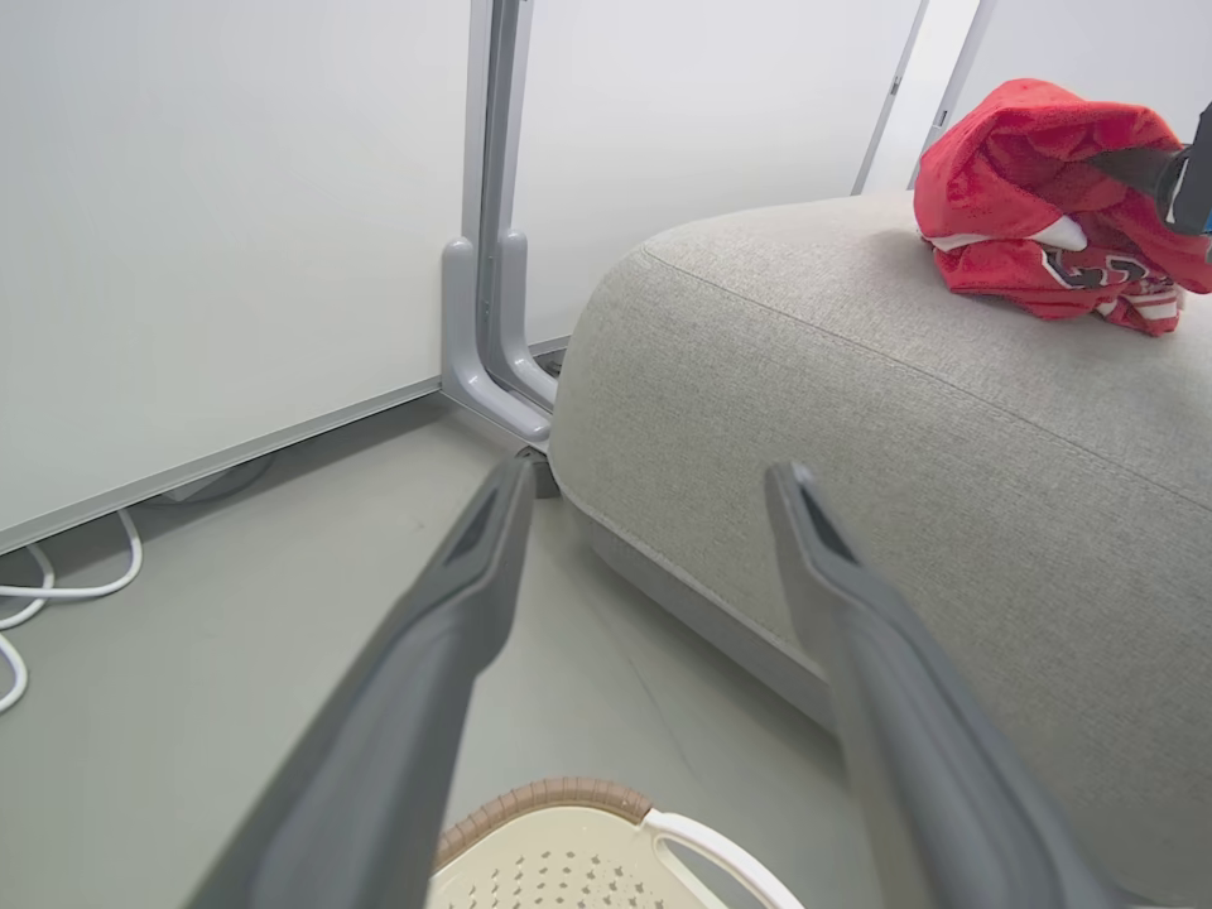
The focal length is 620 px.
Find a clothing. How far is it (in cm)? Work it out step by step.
Position in the image: (1035, 190)
Edges: (1047, 318), (1103, 101)
Size in the image = √((1103 - 1047)² + (318 - 101)²) = 224 px
Real size ≈ 12.9 cm
Depth = focal length · real size / size in the image = 620 · 12.9 / 224 = 35.7 cm
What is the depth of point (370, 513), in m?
0.625
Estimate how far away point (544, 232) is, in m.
0.749
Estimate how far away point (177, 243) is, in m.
0.440
